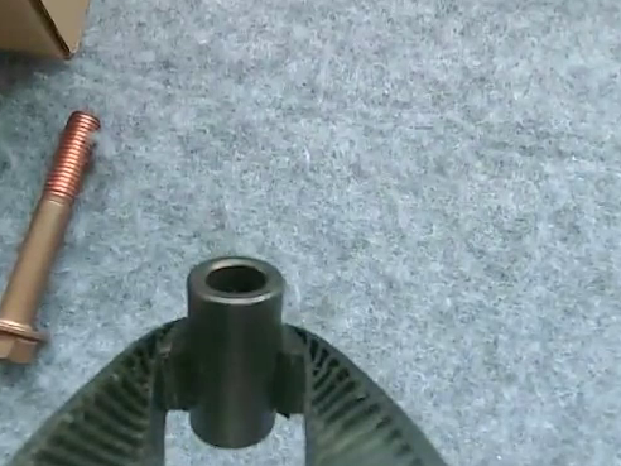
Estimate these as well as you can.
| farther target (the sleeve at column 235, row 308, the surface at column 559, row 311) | The surface at column 559, row 311. |
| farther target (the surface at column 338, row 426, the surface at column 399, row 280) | The surface at column 399, row 280. |
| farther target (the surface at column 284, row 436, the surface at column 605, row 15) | The surface at column 605, row 15. |
